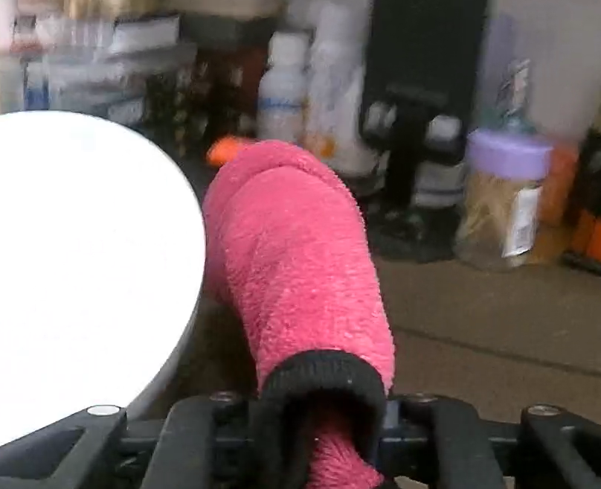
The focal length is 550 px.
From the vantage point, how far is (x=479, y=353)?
239 millimetres

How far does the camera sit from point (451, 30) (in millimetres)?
282

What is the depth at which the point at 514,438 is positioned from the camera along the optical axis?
8.8cm

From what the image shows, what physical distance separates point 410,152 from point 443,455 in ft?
0.840

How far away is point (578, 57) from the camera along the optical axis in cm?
36.7

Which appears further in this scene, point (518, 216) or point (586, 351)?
point (518, 216)

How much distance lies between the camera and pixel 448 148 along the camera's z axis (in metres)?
0.300

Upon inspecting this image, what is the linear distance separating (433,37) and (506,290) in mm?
146

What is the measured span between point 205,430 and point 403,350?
0.165 meters

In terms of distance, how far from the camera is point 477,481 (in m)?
0.068

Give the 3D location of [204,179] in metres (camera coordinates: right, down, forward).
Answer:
(-0.062, -0.042, 0.357)

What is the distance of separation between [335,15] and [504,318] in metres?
0.256

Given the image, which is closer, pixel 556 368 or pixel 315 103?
pixel 556 368

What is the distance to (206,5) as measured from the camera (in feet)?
1.331

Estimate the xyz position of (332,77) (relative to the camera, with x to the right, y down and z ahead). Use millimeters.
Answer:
(23, -123, 397)

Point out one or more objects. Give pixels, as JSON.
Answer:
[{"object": "pink cloth", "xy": [300, 263]}]

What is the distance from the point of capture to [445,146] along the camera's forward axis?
301mm
